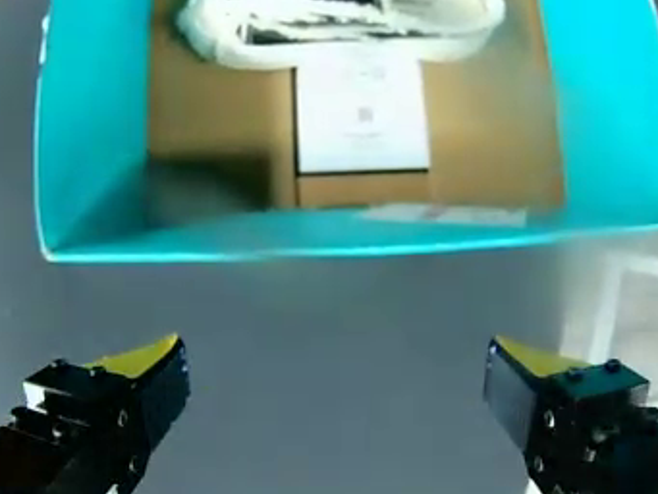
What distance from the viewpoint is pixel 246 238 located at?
23.1 centimetres

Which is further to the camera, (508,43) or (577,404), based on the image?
(508,43)

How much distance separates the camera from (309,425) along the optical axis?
0.373m

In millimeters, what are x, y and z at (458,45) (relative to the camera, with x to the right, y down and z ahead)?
(107, -164, 296)

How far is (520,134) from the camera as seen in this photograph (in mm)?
332

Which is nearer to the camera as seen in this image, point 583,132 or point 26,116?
point 583,132

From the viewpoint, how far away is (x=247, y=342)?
0.363m

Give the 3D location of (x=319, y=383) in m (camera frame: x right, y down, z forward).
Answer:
(-0.009, 0.127, 0.367)

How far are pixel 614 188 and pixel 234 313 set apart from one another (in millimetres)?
339

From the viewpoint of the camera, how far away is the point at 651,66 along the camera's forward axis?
19.2cm

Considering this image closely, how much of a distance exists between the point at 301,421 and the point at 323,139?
0.865ft

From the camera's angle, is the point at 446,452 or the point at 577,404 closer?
the point at 577,404

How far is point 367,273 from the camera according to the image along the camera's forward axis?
35.4 cm

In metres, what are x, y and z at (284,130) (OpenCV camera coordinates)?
(-0.038, -0.099, 0.338)

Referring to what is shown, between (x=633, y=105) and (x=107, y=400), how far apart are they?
33.0cm

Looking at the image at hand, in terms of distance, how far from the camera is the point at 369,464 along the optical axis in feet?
1.240

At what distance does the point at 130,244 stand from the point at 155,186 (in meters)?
0.121

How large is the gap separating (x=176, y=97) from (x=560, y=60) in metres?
0.356

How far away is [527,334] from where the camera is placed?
0.360m

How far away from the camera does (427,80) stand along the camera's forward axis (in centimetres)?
33.0

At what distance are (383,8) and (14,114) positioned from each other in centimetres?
40.7

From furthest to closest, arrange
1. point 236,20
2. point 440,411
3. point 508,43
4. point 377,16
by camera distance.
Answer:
point 440,411 > point 508,43 > point 236,20 > point 377,16

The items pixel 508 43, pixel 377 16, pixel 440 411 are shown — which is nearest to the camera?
pixel 377 16
